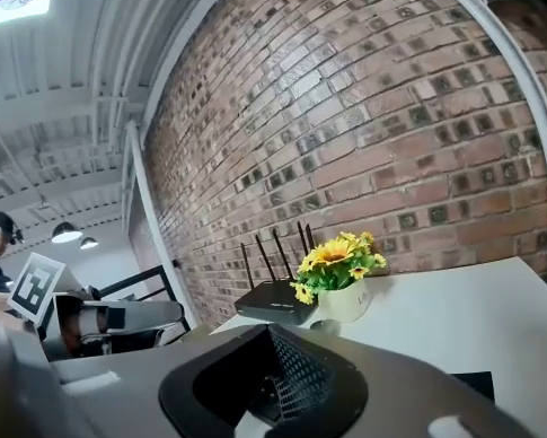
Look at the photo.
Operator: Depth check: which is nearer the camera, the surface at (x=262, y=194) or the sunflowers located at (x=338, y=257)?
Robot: The sunflowers located at (x=338, y=257) is closest.
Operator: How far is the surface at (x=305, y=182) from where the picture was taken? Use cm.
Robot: Roughly 55.6 cm from the viewpoint.
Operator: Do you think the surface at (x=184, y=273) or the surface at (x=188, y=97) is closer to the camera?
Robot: Looks like the surface at (x=188, y=97).
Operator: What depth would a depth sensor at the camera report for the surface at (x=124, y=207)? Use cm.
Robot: It's about 307.9 cm away.
